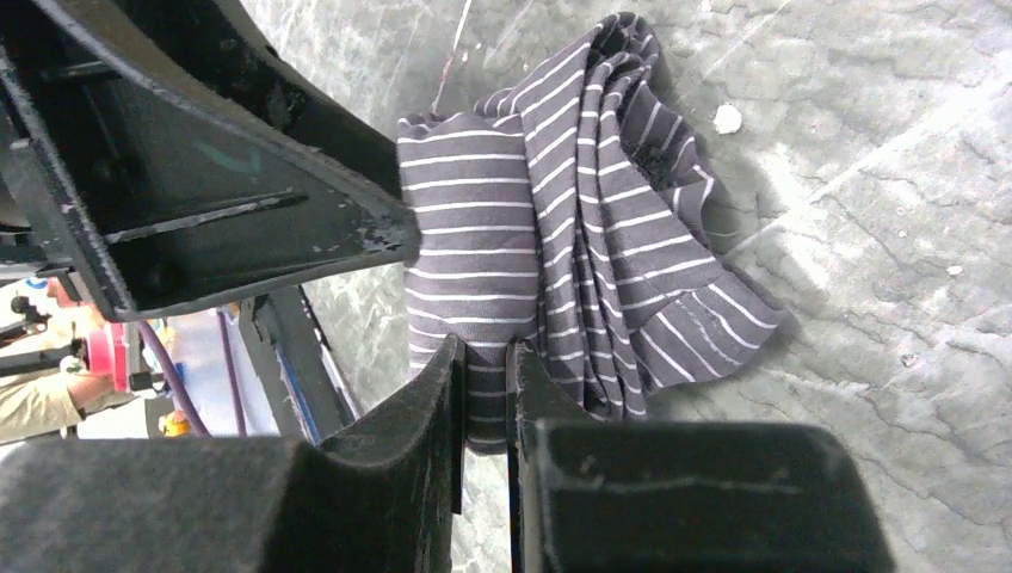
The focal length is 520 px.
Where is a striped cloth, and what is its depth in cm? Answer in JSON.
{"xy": [556, 182], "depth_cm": 13.0}
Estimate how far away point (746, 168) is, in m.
0.12
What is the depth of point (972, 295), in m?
0.09
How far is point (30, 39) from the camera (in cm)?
11.5
